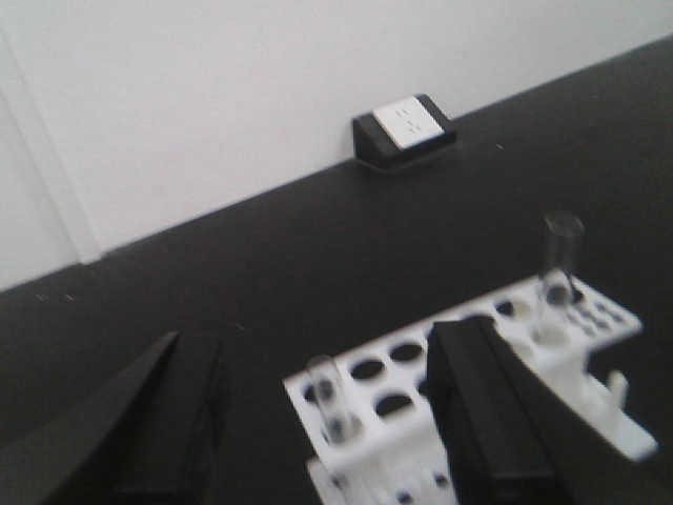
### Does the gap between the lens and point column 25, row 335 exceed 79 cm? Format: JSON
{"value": false}

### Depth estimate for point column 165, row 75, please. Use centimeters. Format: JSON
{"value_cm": 66.8}

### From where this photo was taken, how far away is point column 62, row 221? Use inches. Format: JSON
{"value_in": 26.4}

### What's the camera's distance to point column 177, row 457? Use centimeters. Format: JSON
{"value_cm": 8.0}

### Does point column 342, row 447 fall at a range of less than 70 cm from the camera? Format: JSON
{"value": true}

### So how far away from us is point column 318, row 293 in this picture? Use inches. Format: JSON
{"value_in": 22.1}

